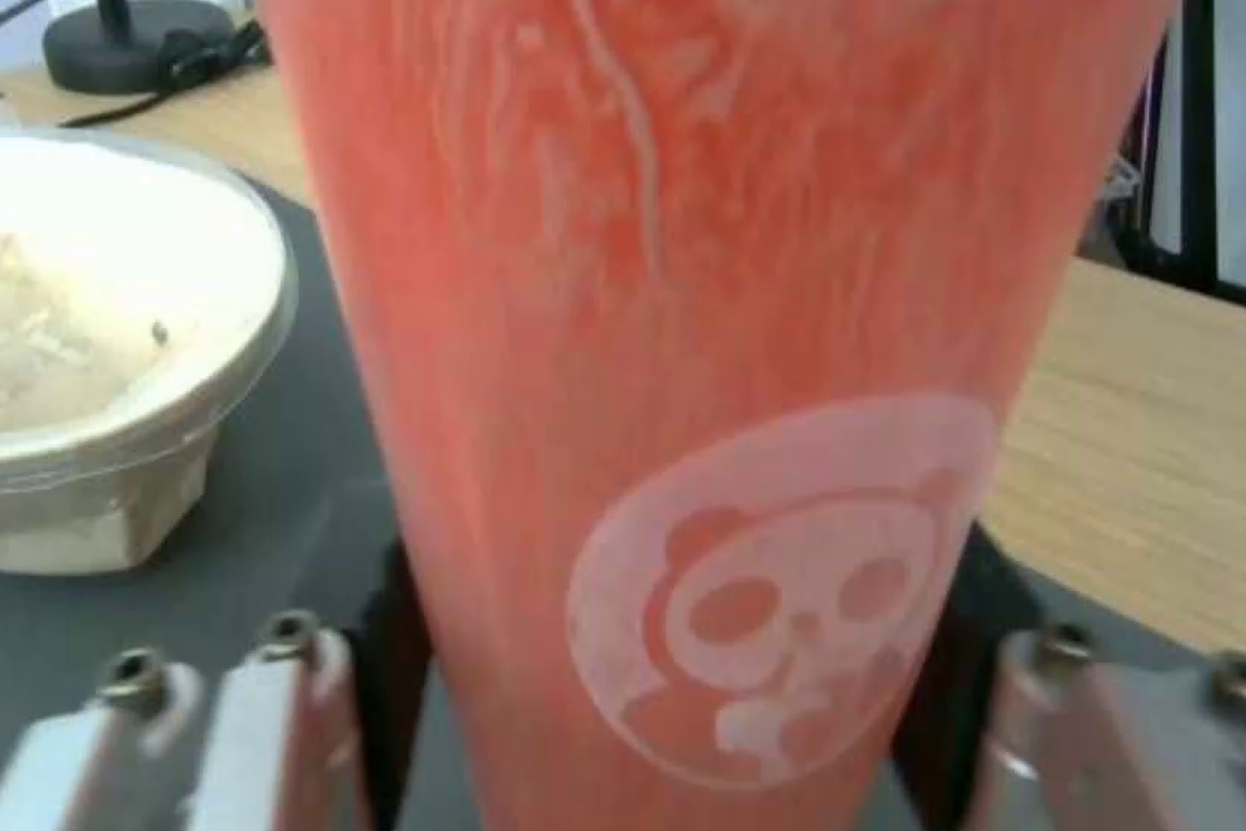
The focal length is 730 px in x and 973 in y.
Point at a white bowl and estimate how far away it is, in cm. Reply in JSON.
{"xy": [67, 314], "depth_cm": 28.0}
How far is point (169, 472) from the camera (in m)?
0.228
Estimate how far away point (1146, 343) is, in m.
0.326
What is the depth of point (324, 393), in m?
0.303
